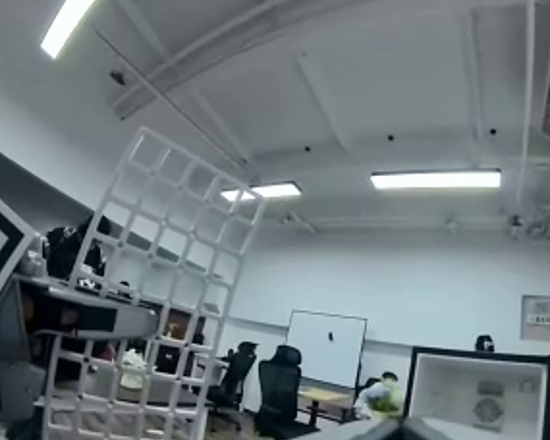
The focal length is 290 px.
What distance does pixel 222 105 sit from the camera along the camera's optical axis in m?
3.608

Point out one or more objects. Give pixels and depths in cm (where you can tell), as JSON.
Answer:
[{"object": "fridge", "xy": [529, 402], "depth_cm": 51.9}, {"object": "shelf", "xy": [143, 336]}]

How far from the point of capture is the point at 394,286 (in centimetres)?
352.4

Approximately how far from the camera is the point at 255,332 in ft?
15.236

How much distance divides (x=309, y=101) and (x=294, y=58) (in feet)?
1.606

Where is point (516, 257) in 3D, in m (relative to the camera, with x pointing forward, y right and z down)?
(2.677, 2.869, 0.386)

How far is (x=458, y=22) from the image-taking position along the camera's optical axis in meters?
1.708

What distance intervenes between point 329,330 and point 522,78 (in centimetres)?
360.7

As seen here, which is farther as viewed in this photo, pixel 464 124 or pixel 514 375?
pixel 464 124

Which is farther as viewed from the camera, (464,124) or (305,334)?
(305,334)

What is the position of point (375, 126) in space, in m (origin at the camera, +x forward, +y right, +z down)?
(2.938, 0.984, -1.016)

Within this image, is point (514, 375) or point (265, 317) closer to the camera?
point (514, 375)

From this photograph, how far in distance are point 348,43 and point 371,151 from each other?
4.102ft

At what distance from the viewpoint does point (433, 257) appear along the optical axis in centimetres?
337.9

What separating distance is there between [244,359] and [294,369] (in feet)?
3.166

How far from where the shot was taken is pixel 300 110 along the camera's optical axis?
3227mm

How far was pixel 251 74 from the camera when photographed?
3.058m

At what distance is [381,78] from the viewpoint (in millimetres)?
2446
